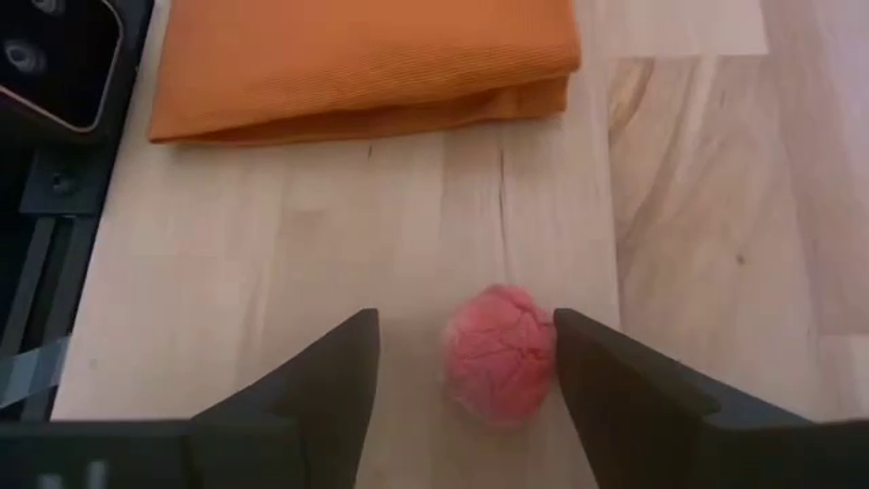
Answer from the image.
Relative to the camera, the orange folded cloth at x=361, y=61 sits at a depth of 4.1 inches.
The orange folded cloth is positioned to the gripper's left.
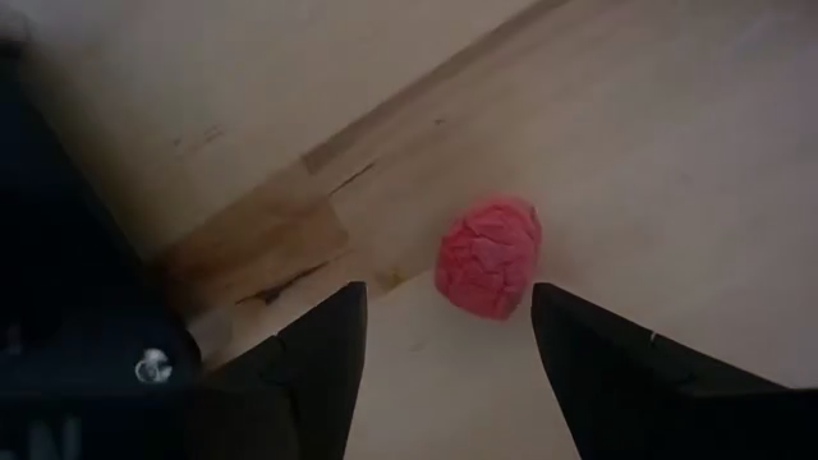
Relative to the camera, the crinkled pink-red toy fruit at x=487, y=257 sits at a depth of 4.2 inches.
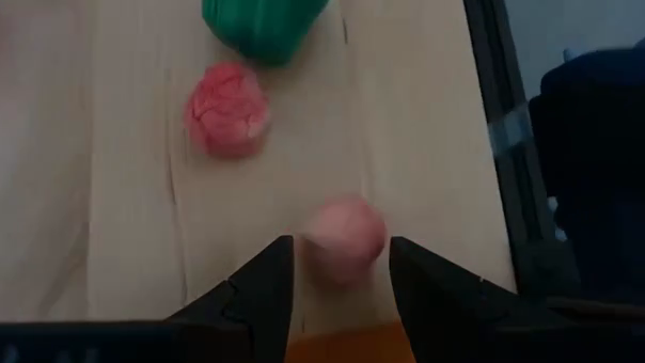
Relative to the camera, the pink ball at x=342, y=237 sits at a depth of 4.3 inches.
